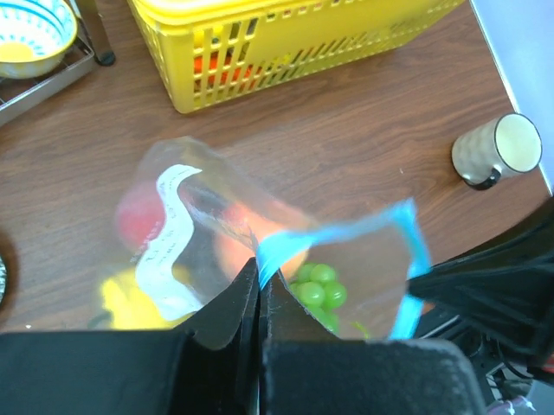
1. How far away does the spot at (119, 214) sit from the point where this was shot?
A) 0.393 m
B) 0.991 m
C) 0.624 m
A) 0.393 m
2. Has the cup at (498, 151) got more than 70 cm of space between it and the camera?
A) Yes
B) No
B) No
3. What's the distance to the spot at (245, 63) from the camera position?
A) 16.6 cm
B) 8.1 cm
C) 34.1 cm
C) 34.1 cm
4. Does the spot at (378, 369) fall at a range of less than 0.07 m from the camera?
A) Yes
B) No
A) Yes
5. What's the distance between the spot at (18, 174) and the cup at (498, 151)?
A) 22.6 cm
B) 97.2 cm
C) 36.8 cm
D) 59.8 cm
D) 59.8 cm
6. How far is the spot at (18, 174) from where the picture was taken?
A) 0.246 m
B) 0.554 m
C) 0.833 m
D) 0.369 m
D) 0.369 m
